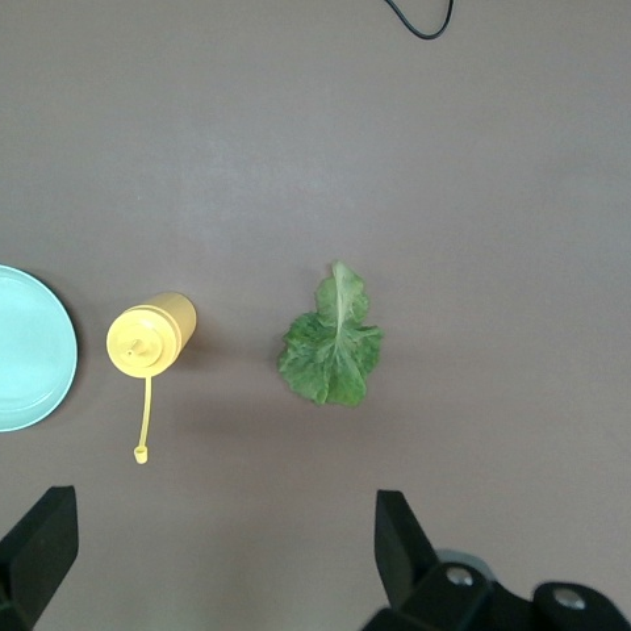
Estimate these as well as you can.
Question: If this photo were flipped vertically, would the lettuce leaf appear on the right or left side of the gripper?
Answer: right

Question: In which direction, left or right, would the yellow squeeze bottle located at (149, 335) travel across the frame if it were taken away from the middle?
Answer: left

Question: If the yellow squeeze bottle located at (149, 335) were pushed to the left in the image, would it end up nearer the photo's centre?
Answer: no

